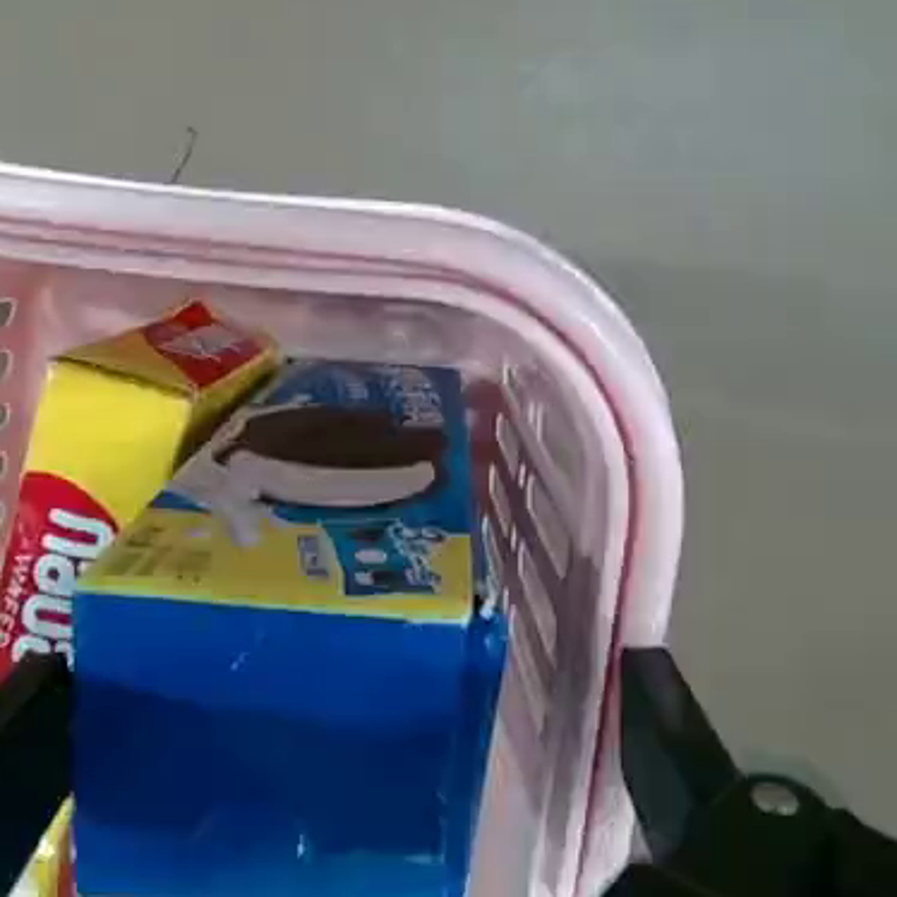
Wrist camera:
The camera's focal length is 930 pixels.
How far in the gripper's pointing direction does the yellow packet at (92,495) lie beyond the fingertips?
Around 6.7cm.
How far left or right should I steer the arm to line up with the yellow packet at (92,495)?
6.7cm to the left.
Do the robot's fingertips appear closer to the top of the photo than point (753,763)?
Yes.
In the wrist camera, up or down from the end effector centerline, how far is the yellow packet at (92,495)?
0.7cm up.
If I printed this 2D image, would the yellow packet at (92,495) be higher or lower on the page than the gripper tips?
Higher.
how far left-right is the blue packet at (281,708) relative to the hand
1.0cm to the left.
